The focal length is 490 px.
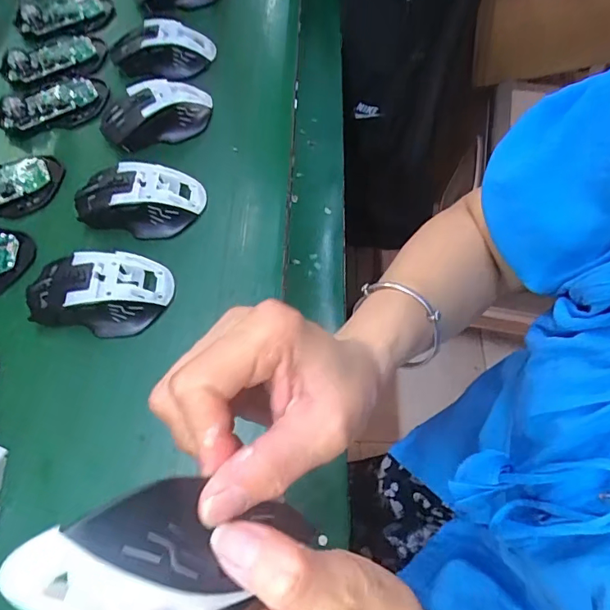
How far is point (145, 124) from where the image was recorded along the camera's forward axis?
48.9cm

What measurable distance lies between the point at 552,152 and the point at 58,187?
0.429 metres

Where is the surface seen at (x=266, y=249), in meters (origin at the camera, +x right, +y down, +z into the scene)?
(-0.035, -0.050, 0.447)

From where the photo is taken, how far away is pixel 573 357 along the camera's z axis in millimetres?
261

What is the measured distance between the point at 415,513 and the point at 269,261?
1.018ft

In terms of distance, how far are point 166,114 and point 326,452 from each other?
0.416 meters

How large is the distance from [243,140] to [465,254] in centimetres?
27.1

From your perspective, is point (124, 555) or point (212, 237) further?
point (212, 237)

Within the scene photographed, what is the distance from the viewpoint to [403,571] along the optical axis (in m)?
0.455

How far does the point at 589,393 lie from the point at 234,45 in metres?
0.546

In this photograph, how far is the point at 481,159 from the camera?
110.6 cm

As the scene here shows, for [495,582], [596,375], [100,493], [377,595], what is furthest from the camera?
[495,582]

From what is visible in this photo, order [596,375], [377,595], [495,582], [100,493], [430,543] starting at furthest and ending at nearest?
[430,543], [495,582], [100,493], [596,375], [377,595]

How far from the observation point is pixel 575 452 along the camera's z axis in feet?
0.855

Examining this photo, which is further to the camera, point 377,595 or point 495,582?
point 495,582

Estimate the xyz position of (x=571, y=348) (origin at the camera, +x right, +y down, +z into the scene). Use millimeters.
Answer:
(143, 23, 264)

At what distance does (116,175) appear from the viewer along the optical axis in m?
0.441

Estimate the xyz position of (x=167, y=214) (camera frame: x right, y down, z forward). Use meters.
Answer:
(-0.124, -0.082, 0.443)

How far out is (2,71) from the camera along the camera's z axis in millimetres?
545

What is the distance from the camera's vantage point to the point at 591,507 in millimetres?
260

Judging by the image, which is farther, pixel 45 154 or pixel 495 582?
pixel 45 154

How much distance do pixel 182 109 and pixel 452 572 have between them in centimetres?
51.1

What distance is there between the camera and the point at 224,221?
467 millimetres
